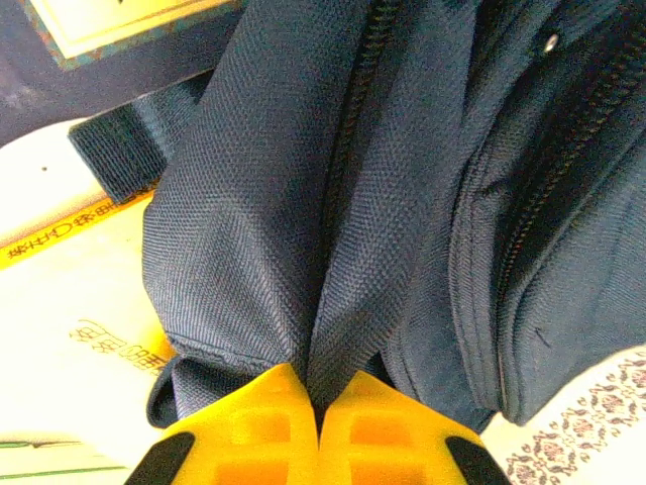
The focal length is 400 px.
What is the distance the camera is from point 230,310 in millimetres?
102

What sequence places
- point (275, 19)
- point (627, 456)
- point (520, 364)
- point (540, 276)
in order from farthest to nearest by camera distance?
point (627, 456) → point (520, 364) → point (540, 276) → point (275, 19)

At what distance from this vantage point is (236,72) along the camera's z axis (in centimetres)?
8.7

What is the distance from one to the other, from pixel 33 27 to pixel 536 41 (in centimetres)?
12.7

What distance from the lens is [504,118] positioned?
11.5 centimetres

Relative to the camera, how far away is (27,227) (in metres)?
0.124

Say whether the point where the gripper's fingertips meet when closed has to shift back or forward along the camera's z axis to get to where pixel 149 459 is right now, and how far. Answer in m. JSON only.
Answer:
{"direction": "back", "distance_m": 0.037}

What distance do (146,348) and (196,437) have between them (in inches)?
4.58

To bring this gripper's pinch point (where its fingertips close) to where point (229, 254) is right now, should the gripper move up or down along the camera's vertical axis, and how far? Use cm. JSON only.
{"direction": "up", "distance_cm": 3.2}

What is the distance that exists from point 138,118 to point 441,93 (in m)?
0.085

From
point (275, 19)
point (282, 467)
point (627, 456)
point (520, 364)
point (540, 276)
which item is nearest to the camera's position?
point (282, 467)

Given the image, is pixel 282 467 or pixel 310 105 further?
pixel 310 105

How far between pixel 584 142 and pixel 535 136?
0.013 metres

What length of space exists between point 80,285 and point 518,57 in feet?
0.507

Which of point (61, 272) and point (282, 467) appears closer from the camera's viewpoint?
point (282, 467)

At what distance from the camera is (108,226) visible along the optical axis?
130 mm

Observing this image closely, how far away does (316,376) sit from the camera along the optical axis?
8.2 centimetres

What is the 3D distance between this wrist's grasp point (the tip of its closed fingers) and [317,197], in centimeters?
4.6

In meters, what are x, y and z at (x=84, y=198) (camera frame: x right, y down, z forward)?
(-0.074, -0.015, 0.126)

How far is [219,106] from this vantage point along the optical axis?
0.290ft

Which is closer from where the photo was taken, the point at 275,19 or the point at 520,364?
the point at 275,19

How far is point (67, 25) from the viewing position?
0.094m

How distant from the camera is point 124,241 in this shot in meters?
0.136

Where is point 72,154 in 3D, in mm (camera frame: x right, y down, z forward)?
(-72, -27, 116)

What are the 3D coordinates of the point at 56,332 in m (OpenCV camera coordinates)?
(-0.095, 0.032, 0.144)

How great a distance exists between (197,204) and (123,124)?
0.042 m

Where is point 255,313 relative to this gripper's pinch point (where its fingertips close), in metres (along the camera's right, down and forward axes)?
(-0.015, -0.018, 0.003)
